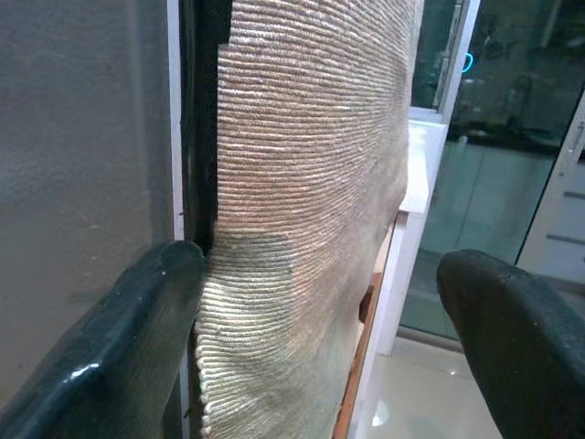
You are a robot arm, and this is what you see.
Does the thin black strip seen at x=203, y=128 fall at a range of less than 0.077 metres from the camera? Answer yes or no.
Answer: no
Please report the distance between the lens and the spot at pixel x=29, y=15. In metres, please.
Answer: 0.087 metres
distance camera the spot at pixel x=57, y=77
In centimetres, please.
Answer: 9.4 centimetres
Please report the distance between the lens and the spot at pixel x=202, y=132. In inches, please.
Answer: 3.8 inches
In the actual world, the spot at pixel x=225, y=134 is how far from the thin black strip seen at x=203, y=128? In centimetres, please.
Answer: 0.6 centimetres
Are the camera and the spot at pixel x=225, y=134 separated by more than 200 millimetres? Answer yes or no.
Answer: no
